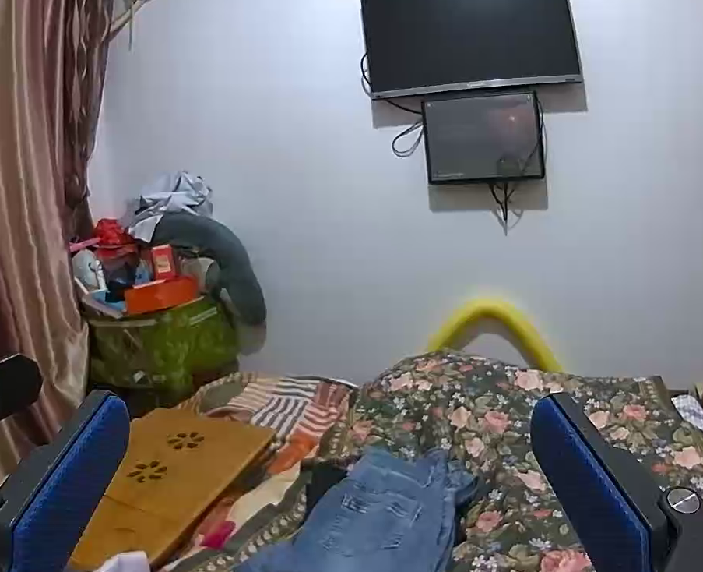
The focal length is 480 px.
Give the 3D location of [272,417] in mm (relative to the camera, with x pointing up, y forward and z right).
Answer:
(-324, 1144, -193)

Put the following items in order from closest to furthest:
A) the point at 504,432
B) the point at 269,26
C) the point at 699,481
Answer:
1. the point at 699,481
2. the point at 504,432
3. the point at 269,26

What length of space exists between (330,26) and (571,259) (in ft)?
4.038

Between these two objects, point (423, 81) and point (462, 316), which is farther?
point (462, 316)

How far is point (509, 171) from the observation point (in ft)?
4.897

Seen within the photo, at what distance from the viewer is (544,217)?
61.22 inches

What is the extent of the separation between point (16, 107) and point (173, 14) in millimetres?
839

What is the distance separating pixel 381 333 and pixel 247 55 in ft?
4.067

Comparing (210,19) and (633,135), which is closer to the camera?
(633,135)

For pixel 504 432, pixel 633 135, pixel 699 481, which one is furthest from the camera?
pixel 633 135

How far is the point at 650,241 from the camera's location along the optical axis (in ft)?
4.741

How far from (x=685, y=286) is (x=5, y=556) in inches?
73.29

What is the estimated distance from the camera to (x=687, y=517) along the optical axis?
0.069m

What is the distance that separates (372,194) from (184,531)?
1335 mm

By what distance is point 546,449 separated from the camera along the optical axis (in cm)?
11.8

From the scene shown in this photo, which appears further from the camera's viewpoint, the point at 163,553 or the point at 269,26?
the point at 269,26

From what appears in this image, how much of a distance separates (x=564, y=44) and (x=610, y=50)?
0.192 meters

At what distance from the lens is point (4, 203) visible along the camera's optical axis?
1.431 metres

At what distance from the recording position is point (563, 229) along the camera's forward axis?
154.3 centimetres

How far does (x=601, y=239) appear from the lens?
150.5 centimetres

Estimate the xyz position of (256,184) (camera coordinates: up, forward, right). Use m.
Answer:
(0.405, 1.871, -0.379)

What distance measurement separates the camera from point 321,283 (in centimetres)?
187.3

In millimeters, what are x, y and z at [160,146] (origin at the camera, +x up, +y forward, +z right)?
(622, 1985, -856)
